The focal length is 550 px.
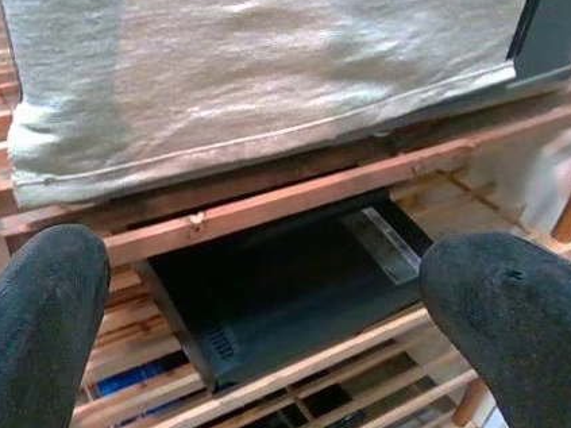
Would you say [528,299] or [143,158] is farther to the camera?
[143,158]

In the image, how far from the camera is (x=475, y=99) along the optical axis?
15.55 inches

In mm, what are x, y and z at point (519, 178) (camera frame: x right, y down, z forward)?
(266, -40, 654)

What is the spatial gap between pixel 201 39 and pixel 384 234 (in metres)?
0.326

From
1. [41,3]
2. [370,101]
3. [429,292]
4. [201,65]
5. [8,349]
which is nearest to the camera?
[8,349]

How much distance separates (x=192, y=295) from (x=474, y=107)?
10.26 inches

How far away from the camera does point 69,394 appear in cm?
8.0

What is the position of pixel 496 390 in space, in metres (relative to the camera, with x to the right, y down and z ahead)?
(0.034, 0.029, 0.091)

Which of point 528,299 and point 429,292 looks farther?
point 429,292

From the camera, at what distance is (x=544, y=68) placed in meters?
0.428

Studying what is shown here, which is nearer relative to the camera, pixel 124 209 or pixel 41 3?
pixel 41 3

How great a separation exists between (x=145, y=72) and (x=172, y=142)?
0.039 metres

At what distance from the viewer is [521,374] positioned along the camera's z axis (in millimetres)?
82

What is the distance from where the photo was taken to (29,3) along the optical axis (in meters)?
0.212

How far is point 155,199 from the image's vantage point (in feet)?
0.975

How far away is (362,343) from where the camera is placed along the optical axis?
48.0 cm

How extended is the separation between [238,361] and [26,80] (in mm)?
260

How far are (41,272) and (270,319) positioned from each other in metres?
0.374

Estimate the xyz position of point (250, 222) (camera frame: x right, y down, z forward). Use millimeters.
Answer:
(-21, 5, 311)

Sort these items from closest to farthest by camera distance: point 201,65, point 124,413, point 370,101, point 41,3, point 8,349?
point 8,349, point 41,3, point 201,65, point 370,101, point 124,413

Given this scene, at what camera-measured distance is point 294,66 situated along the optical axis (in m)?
0.287

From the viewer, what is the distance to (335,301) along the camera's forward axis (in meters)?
0.465

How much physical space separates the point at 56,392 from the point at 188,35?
0.669 feet
